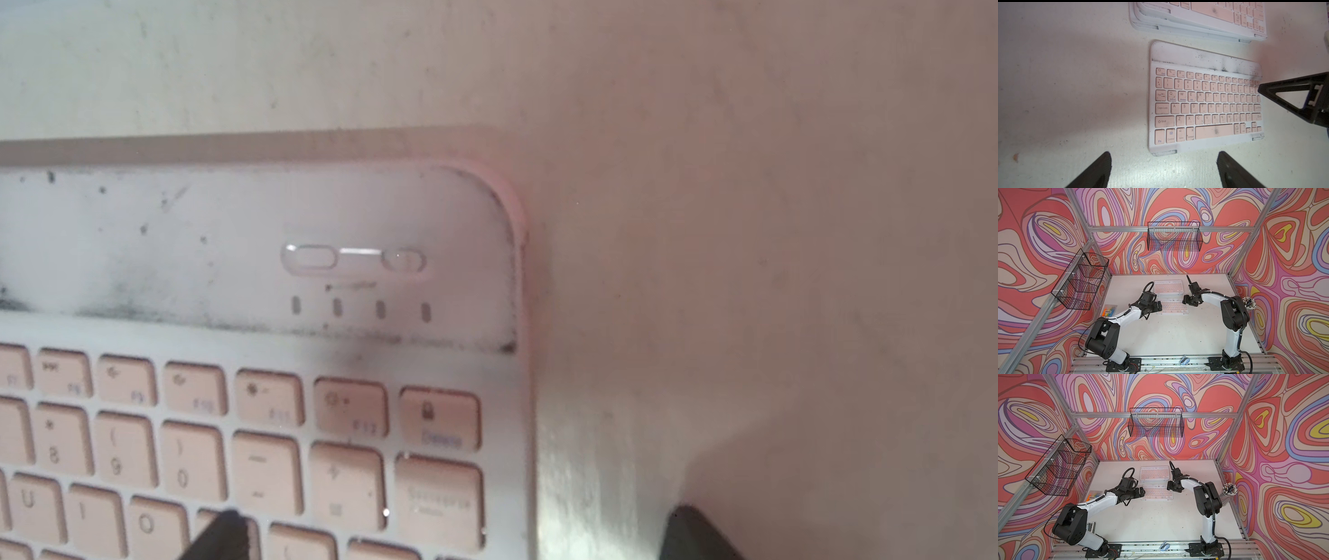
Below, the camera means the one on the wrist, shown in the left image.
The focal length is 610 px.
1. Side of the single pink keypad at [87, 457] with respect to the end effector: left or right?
In this image, the single pink keypad at [87, 457] sits on the gripper's left.
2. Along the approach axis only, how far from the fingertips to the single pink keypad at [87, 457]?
Projected onto the approach axis, the distance from the fingertips to the single pink keypad at [87, 457] comes to 3.3 cm.
